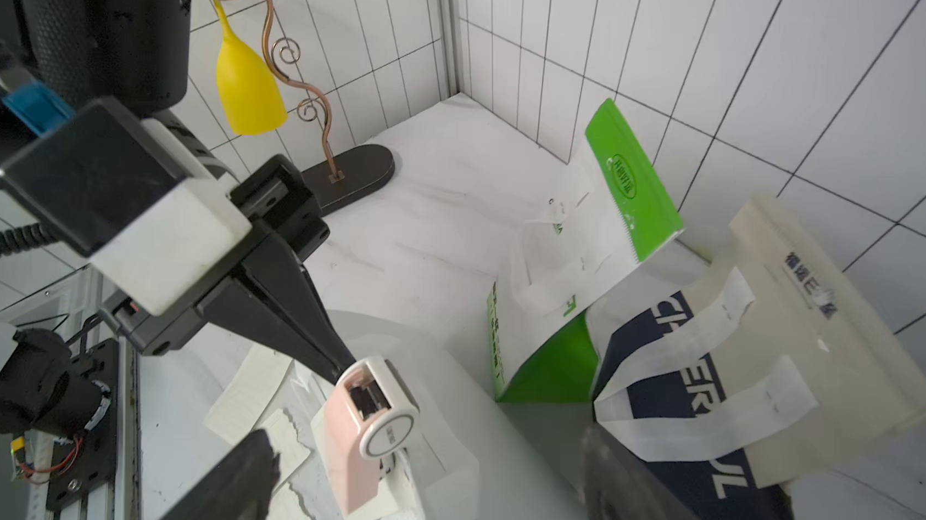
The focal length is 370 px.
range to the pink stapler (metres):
0.14
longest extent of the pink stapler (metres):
0.06
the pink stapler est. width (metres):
0.03
